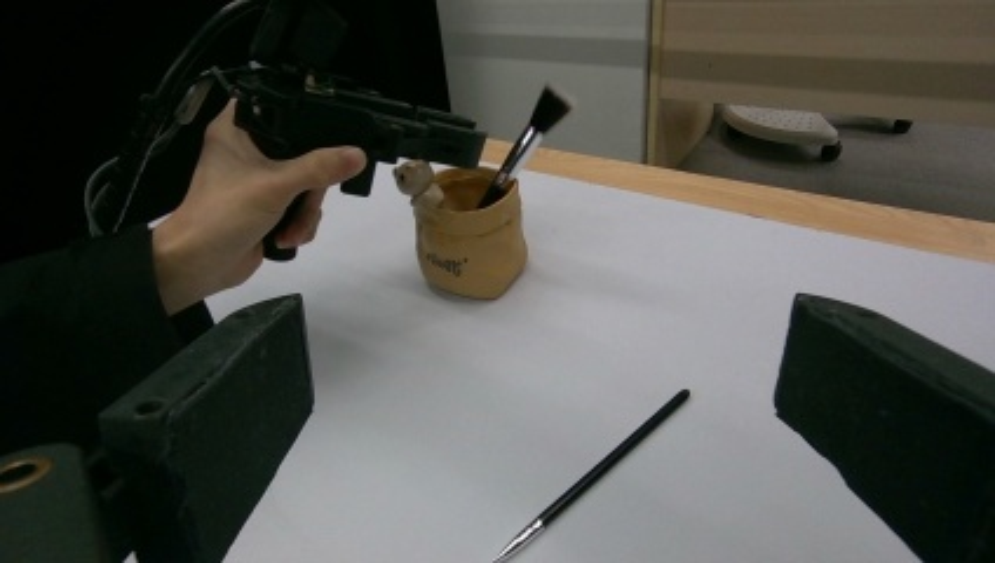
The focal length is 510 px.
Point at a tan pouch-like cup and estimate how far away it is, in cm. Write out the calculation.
Position in the image: (470, 247)
Opposite edges: (416, 233), (522, 233)
Size in pixels = 522 - 416 = 106 px
Real size ~ 7.6 cm
Depth = focal length * real size / size in pixels = 510 * 7.6 / 106 = 36.6 cm
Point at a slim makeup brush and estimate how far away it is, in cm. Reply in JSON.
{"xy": [554, 104], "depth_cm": 33.2}
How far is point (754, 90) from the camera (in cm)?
134.9
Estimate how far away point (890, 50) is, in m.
1.144
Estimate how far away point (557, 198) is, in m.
0.493
